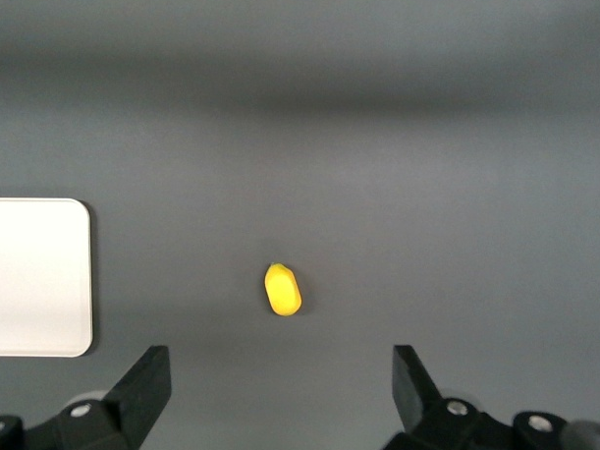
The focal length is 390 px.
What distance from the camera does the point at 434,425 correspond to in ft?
0.314

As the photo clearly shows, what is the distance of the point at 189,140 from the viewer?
0.580 metres

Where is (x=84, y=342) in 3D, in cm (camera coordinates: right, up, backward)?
(-33.2, -18.2, -61.2)

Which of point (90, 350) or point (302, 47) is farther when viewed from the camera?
point (90, 350)

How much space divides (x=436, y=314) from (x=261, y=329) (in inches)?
10.62

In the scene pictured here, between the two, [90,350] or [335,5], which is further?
[90,350]

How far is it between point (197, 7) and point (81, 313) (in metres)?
0.493

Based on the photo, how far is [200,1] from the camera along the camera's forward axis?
56.4 centimetres

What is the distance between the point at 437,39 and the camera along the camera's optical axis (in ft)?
1.847

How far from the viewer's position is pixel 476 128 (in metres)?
0.574

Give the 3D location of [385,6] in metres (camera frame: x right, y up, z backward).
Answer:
(0.123, 0.316, -0.560)

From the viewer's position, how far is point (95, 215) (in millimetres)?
595

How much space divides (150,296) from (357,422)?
14.90 inches

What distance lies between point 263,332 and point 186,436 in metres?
0.209

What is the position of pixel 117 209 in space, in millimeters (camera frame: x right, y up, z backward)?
(-276, 23, -593)

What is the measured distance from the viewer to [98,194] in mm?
591

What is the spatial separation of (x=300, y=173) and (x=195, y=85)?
20.1 cm

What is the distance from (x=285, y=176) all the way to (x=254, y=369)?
0.303 m

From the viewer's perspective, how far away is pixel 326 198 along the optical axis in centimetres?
58.6

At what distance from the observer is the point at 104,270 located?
1.979 ft
